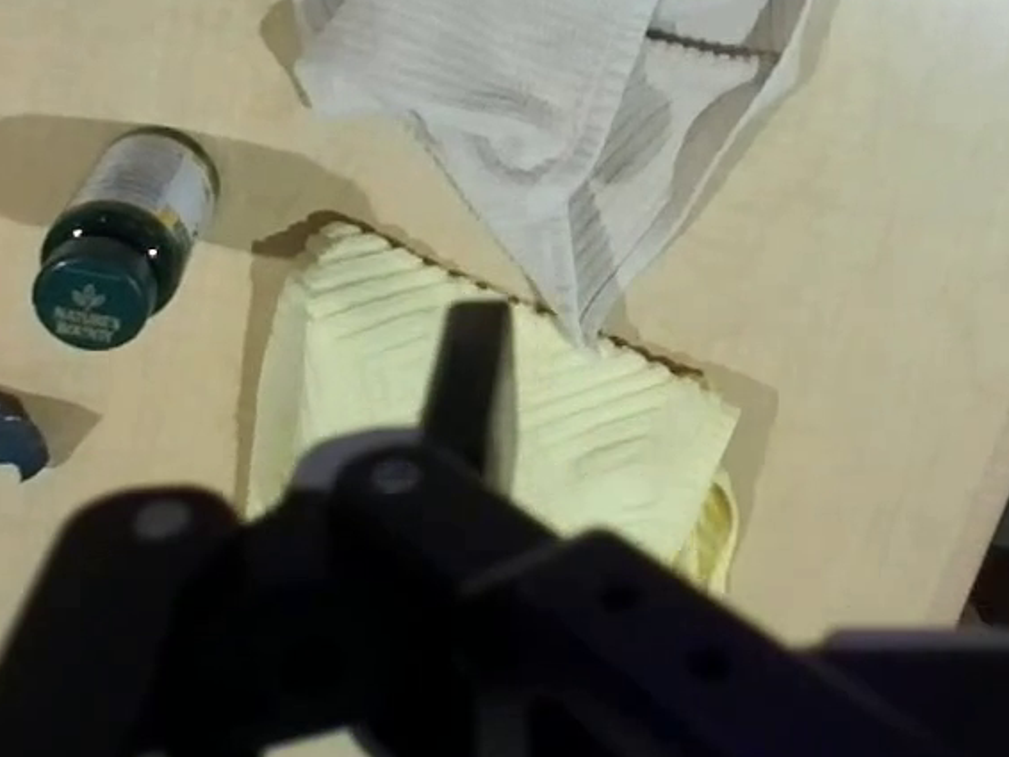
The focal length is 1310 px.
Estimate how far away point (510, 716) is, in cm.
9.5
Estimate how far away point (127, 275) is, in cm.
46.1
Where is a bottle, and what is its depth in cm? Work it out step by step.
Position in the image: (118, 243)
Edges: (65, 208), (184, 268)
Apparent span = √((184 - 65)² + (268 - 208)²) = 133 px
Physical span ≈ 4.7 cm
Depth = focal length · physical span / apparent span = 1310 · 4.7 / 133 = 46.3 cm
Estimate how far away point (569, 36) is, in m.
0.520
